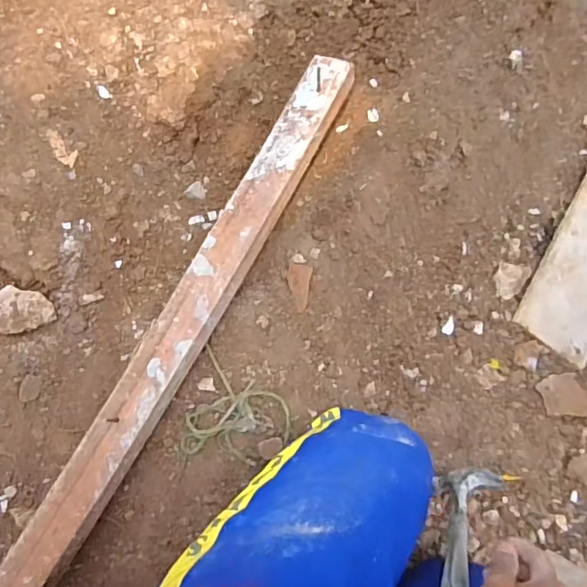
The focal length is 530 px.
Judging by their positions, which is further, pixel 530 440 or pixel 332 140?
pixel 530 440

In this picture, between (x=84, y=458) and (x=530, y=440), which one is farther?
(x=530, y=440)

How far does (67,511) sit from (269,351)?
0.316 metres

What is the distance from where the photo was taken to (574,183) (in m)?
1.085

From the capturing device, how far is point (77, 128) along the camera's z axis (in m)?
0.649

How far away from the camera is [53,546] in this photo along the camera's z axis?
575 mm

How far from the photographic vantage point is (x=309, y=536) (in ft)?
1.729

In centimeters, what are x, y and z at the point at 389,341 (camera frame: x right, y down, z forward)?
(14.0, 7.5, 84.5)

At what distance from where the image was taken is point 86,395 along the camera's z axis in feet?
2.119

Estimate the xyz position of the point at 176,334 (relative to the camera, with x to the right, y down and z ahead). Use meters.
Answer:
(-0.146, 0.051, 0.626)

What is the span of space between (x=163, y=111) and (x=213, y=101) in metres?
0.069

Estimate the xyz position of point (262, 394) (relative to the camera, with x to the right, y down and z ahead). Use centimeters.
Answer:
(-4.8, 13.4, 69.9)

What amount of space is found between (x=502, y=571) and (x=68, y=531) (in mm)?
462

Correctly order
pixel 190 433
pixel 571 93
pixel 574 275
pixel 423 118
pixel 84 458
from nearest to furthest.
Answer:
pixel 84 458
pixel 190 433
pixel 423 118
pixel 574 275
pixel 571 93

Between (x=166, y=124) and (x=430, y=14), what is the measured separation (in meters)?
0.490

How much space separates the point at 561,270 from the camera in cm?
101.0

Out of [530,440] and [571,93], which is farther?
[571,93]

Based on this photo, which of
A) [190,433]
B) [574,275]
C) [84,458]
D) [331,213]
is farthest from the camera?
[574,275]

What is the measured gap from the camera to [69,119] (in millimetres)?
649

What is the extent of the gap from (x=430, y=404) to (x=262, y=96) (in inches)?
21.24

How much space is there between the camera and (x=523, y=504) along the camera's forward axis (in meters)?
0.887

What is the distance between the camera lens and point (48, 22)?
694 millimetres

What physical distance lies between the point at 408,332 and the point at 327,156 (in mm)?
304
